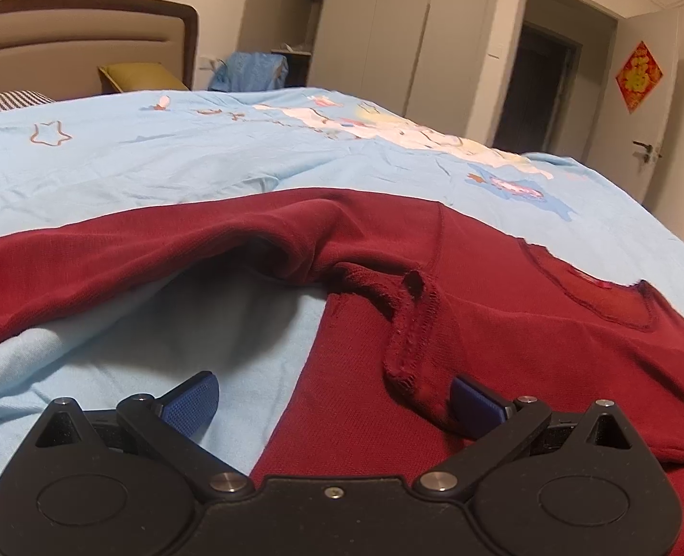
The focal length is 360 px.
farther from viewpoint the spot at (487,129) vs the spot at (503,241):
the spot at (487,129)
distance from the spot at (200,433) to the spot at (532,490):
11.0 cm
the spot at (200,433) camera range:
11.5 cm
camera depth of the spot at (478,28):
205.2 cm
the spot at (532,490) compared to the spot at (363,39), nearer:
the spot at (532,490)
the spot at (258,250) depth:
18.7 cm
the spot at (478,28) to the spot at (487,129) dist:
81.8 cm
